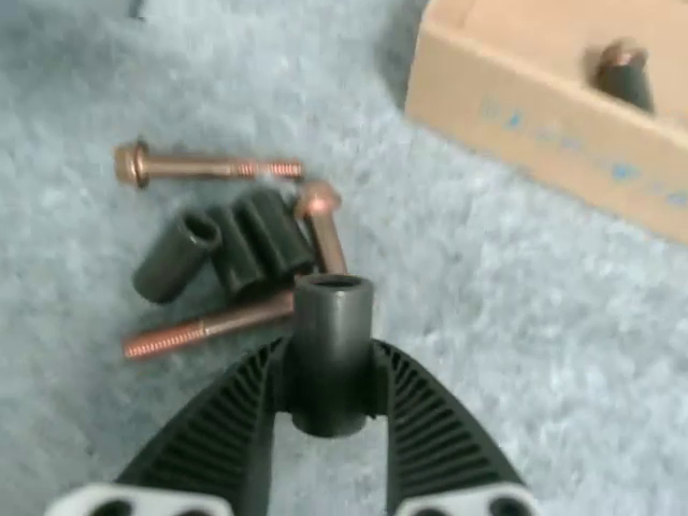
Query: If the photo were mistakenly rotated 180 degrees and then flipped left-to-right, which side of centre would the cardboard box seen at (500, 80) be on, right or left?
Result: right
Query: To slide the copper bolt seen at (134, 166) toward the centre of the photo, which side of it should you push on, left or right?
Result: left
